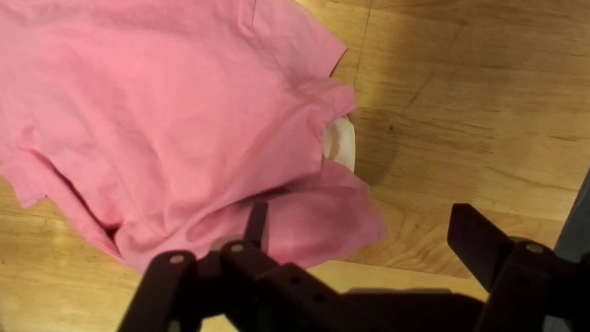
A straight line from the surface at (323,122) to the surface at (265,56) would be 5.9 cm long.
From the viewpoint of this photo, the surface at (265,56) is 22.2 cm away.
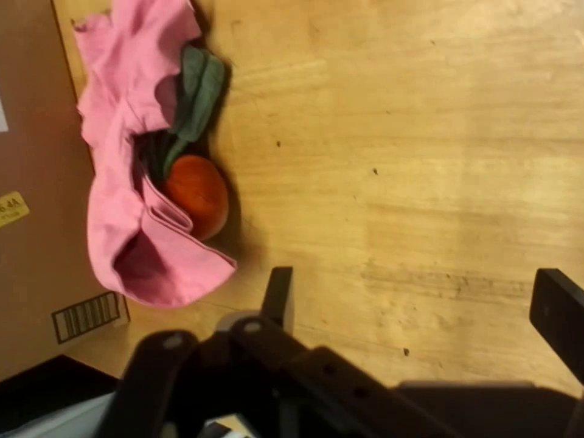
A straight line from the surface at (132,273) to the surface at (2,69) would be 27.3 cm long.
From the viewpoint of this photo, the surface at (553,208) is 26.2 cm away.
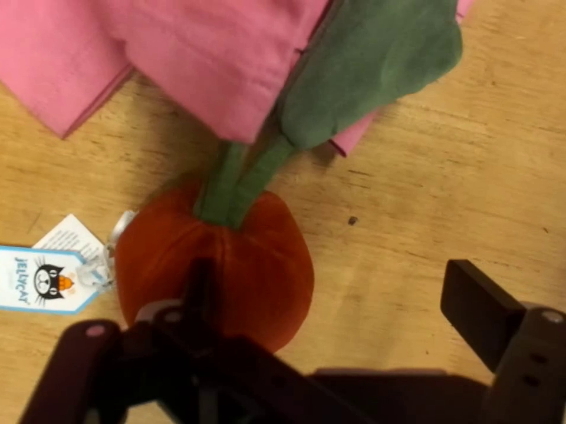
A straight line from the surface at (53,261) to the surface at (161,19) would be 12.9 cm long.
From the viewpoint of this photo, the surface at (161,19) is 13.4 cm away.
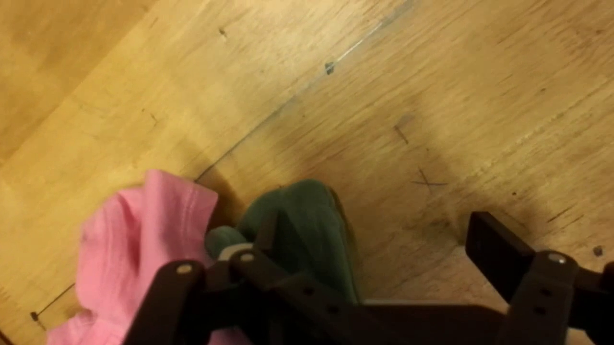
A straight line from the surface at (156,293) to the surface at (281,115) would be 10.0 cm long.
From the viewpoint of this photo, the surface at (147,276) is 15.8 cm away.
